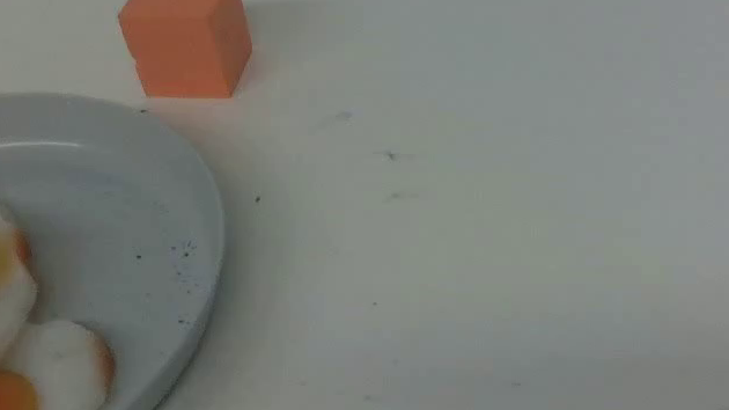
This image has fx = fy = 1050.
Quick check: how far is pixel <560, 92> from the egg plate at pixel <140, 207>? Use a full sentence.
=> A string stretched from pixel <560, 92> to the egg plate at pixel <140, 207> would measure 15.9 centimetres.
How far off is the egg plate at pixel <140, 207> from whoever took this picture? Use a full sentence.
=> Along the camera's viewing axis, the egg plate at pixel <140, 207> is 36.9 centimetres out.
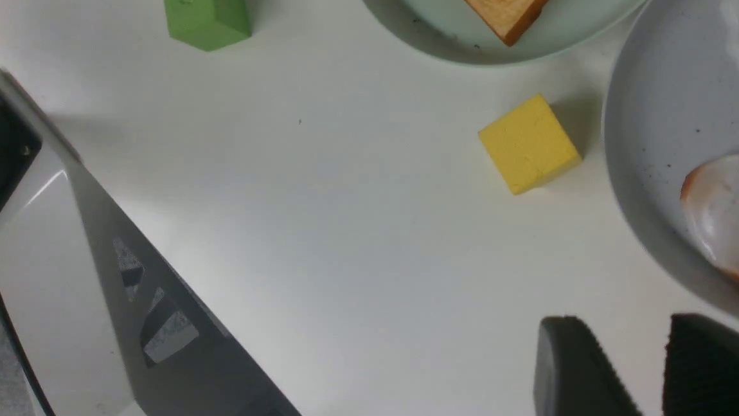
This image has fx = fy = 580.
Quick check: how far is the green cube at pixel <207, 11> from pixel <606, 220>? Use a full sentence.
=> A string stretched from the green cube at pixel <207, 11> to pixel <606, 220> would measure 25.0 centimetres.
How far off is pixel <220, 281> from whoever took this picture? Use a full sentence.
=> Along the camera's viewing axis, pixel <220, 281> is 38.2 centimetres out.
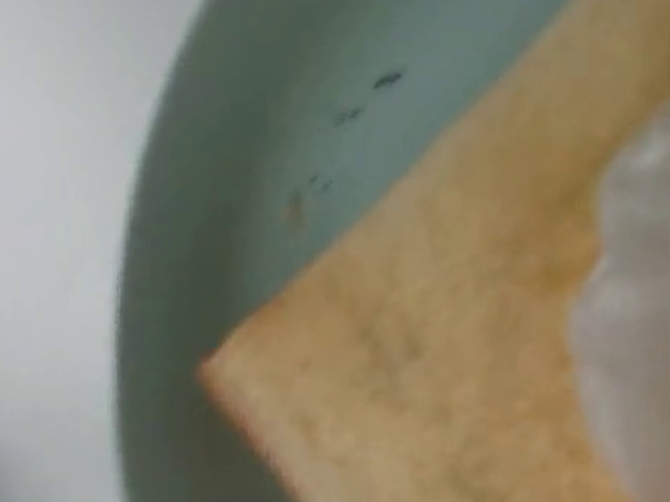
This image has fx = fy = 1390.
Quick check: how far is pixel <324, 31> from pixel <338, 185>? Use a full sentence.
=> A string stretched from pixel <324, 31> to pixel <338, 185> would measure 2.2 centimetres.
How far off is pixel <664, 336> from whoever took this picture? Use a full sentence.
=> Along the camera's viewing axis, pixel <664, 336> is 15.7 centimetres out.
